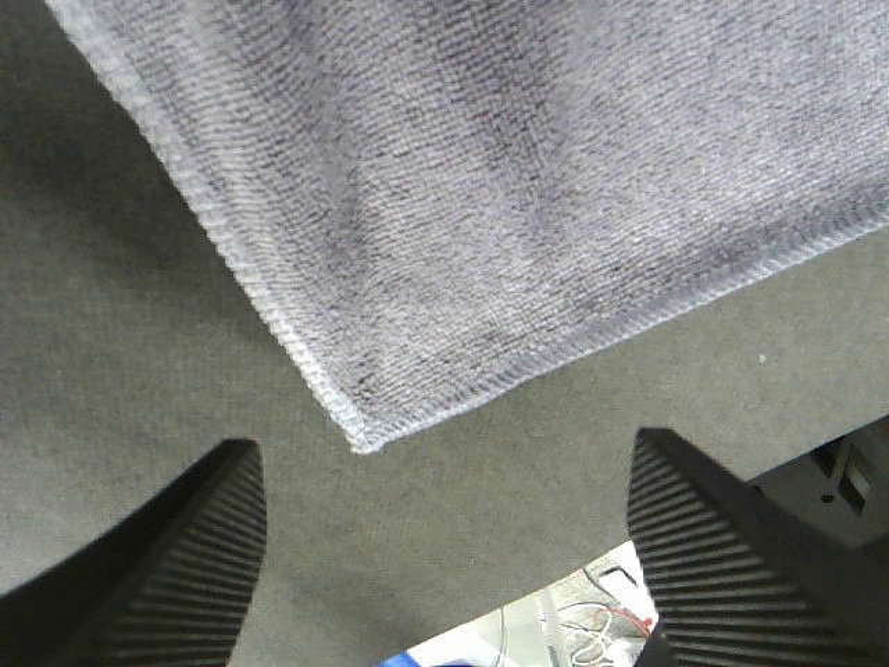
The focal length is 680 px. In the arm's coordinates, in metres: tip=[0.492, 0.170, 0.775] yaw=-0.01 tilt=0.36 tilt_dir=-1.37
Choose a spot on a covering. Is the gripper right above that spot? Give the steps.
Covering: at (375, 313)
Spot straight below the gripper: (425, 326)
Gap right in the image ≈ -0.011 m
Gap up in the image ≈ 0.004 m
Image right, in the arm's axes = (cos(yaw), sin(yaw)) = (cos(-0.01), sin(-0.01)) = (1.000, -0.010)
Image up, in the arm's axes = (-sin(yaw), cos(yaw)) = (0.010, 1.000)
Move = gap right × image right + gap up × image up = -0.011 × (1.000, -0.010) + 0.004 × (0.010, 1.000) = (-0.011, 0.004) m
Goal = tip + move = (0.492, 0.170) + (-0.011, 0.004) = (0.481, 0.174) m
Distance to move = √((-0.011)² + 0.004²) = 0.012 m
Lined up (within 0.02 m)? 0.012 < 0.02, so yes
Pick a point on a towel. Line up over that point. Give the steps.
Towel: at (528, 182)
Spot straight below the gripper: (425, 326)
Gap right in the image ≈ 0.020 m
Gap up in the image ≈ 0.035 m
Image right, in the arm's axes = (cos(yaw), sin(yaw)) = (cos(-0.01), sin(-0.01)) = (1.000, -0.010)
Image up, in the arm's axes = (-sin(yaw), cos(yaw)) = (0.010, 1.000)
Move = gap right × image right + gap up × image up = 0.020 × (1.000, -0.010) + 0.035 × (0.010, 1.000) = (0.020, 0.035) m
Goal = tip + move = (0.492, 0.170) + (0.020, 0.035) = (0.512, 0.205) m
Distance to move = √(0.020² + 0.035²) = 0.040 m
Lined up to begin with (within 0.02 m)? 0.040 ≥ 0.02, so no
